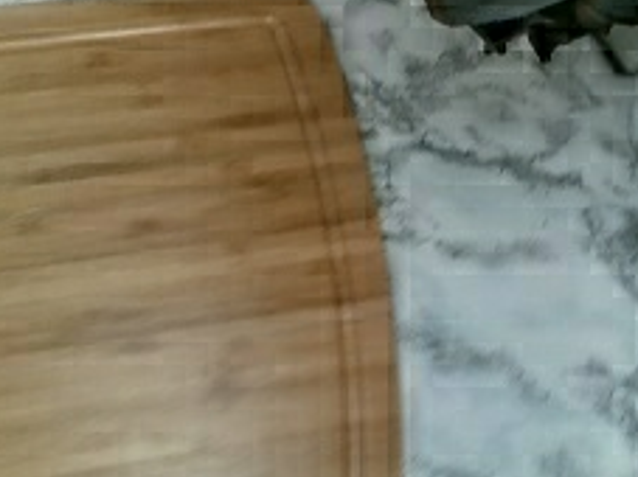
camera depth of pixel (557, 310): 0.421 metres
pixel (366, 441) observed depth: 0.388 metres
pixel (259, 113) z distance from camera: 0.409 metres
